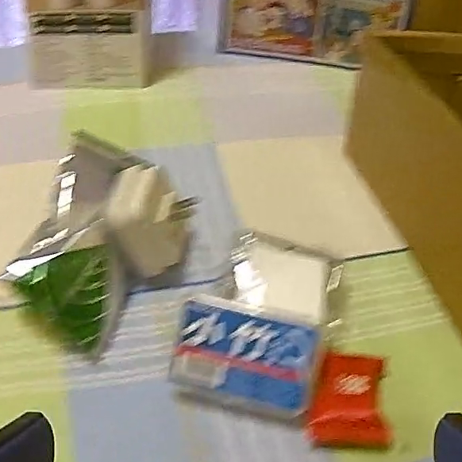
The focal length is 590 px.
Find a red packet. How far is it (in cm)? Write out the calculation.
Pixel: (348, 402)
Opposite edges: (311, 399), (380, 399)
Apparent size = 380 - 311 = 69 px
Real size ≈ 4.0 cm
Distance = focal length · real size / apparent size = 590 · 4.0 / 69 = 34.2 cm
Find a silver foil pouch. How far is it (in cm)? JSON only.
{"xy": [285, 275], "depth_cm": 38.1}
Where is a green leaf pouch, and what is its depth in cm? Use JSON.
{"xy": [69, 286], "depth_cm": 36.1}
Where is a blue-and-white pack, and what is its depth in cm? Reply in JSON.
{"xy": [248, 354], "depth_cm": 32.6}
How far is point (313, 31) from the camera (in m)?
0.663
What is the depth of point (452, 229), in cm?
38.9
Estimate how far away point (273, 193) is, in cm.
50.0
